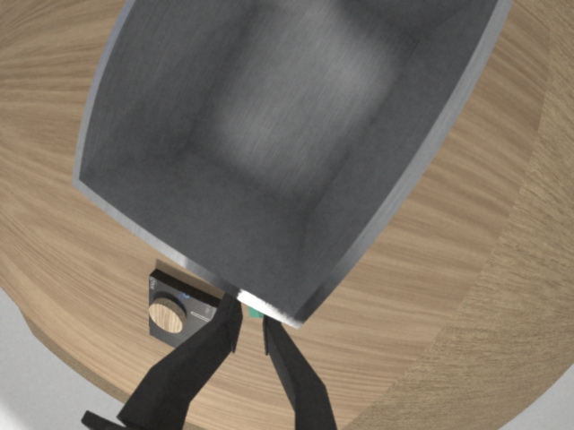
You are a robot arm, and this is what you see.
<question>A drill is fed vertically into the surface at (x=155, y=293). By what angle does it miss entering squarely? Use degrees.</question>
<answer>1</answer>
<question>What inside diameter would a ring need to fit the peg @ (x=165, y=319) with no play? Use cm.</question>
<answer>3</answer>
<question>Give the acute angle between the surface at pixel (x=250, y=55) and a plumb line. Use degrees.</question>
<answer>90</answer>
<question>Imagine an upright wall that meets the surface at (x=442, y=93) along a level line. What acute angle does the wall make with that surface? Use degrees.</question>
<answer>0</answer>
